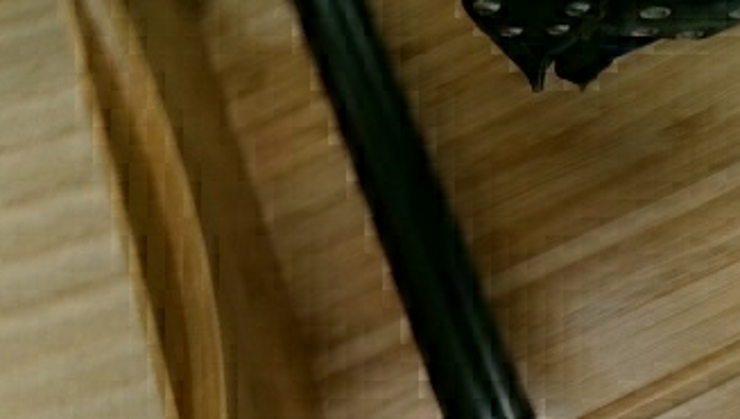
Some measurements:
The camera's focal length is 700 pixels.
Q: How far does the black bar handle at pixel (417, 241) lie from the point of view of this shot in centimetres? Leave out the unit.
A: 18.3
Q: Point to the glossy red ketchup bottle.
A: No glossy red ketchup bottle in this image
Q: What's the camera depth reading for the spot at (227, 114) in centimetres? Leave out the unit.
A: 26.2
